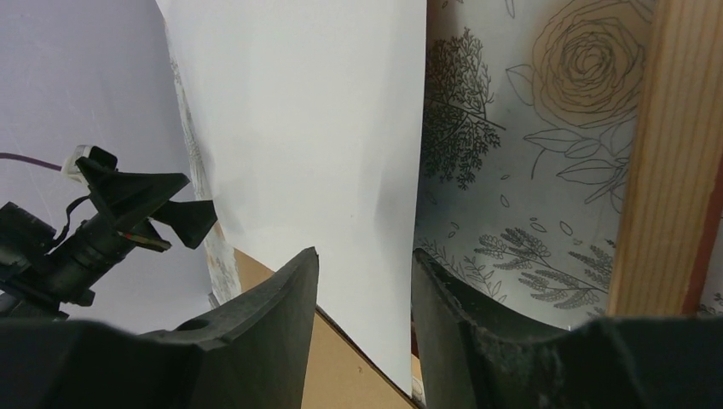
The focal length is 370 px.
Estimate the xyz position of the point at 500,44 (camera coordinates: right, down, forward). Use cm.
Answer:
(4.8, -5.8, 13.0)

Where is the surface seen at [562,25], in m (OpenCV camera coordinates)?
(0.061, -0.056, 0.112)

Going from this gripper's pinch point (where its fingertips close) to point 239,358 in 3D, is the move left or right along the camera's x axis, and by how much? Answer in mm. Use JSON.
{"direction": "left", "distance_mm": 19}

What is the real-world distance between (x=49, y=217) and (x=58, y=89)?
20.4cm

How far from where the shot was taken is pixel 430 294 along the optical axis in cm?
9.7

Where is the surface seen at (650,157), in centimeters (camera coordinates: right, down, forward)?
(6.9, -1.2, 8.8)

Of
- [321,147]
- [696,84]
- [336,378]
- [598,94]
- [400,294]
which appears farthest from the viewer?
[336,378]

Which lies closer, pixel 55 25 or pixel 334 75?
pixel 334 75

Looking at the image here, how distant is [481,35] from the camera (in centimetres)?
13.5

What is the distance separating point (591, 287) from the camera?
0.12m

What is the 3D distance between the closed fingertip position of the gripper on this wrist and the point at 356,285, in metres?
0.11

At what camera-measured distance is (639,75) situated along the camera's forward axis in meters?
0.10

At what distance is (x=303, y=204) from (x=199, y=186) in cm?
39.4

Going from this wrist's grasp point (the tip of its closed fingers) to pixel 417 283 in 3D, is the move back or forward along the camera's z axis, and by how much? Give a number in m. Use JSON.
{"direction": "back", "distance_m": 0.026}

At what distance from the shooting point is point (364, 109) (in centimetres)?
19.7

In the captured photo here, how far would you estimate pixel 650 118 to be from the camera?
0.282 feet

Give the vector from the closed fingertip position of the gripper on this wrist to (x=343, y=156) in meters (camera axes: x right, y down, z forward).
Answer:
(-0.013, -0.050, 0.076)

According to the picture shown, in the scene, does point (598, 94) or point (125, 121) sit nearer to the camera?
point (598, 94)

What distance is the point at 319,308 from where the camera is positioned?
0.32 metres

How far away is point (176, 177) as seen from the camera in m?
0.39

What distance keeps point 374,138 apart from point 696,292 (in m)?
0.14

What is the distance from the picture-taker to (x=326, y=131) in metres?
0.23

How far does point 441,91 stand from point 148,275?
2.437 feet

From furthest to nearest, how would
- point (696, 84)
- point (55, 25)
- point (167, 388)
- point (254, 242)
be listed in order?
point (55, 25) > point (254, 242) > point (696, 84) > point (167, 388)

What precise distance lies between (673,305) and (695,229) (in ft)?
0.07

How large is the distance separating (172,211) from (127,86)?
25.4 cm

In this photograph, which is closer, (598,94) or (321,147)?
(598,94)
